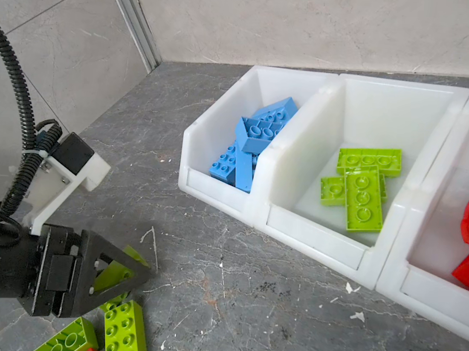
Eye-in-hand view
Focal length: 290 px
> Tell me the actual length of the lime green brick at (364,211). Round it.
I make the lime green brick at (364,211) about 0.06 m.
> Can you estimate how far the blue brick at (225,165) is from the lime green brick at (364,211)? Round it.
Around 0.17 m, point to point.
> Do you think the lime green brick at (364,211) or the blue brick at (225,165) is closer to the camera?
The lime green brick is the nearer one.
